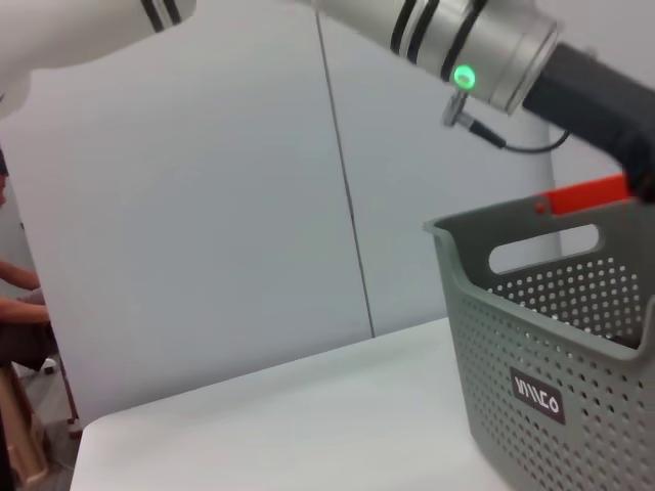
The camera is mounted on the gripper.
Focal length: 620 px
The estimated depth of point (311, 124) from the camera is 79.6 centimetres.
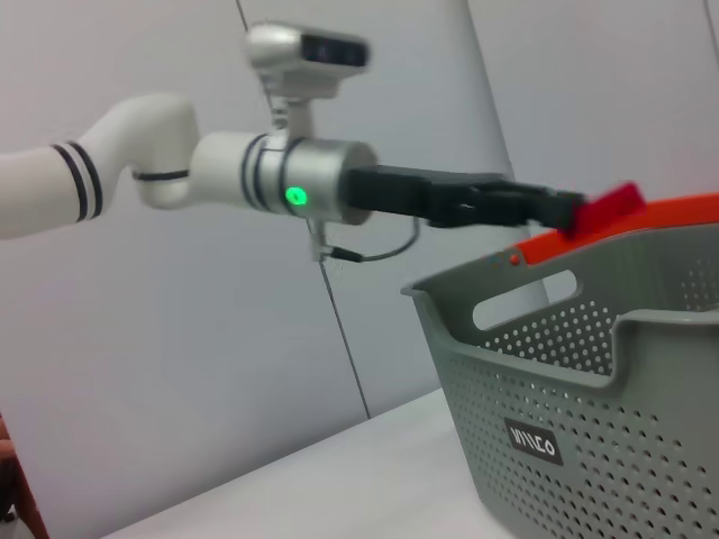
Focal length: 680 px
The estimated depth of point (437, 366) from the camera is 53.6 centimetres.
